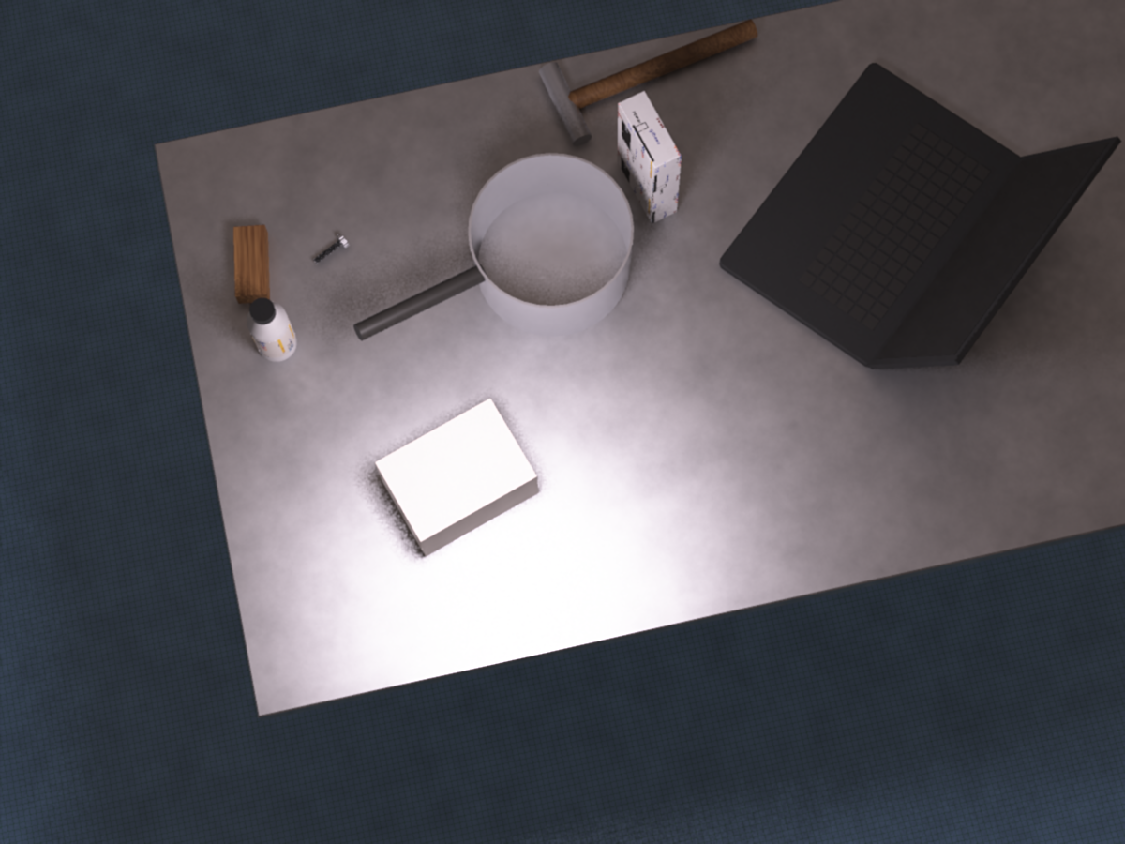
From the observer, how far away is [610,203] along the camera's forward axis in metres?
2.731

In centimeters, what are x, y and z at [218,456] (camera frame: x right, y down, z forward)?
(-42.2, 4.2, 269.6)

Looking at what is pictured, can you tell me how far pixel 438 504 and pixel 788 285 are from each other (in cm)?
52.4

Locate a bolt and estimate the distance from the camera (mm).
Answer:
(332,248), 2756 mm

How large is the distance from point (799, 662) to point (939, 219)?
0.922m

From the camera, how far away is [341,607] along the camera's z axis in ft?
8.660

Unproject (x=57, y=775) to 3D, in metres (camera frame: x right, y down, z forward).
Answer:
(-0.780, 0.545, 3.391)

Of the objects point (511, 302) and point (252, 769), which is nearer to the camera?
point (511, 302)

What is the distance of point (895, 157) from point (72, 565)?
1501 mm

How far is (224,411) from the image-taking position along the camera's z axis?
271.2 cm

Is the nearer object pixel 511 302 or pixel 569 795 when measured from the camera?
pixel 511 302

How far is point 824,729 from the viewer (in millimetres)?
3389

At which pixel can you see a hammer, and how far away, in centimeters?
[633, 76], 280.1 centimeters

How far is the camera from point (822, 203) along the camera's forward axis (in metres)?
2.761

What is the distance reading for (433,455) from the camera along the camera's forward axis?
2607 mm

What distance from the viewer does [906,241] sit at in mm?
2744

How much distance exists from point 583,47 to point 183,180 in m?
1.107

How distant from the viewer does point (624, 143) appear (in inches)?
106.21

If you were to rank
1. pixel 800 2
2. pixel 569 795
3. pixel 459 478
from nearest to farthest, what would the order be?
pixel 459 478
pixel 569 795
pixel 800 2
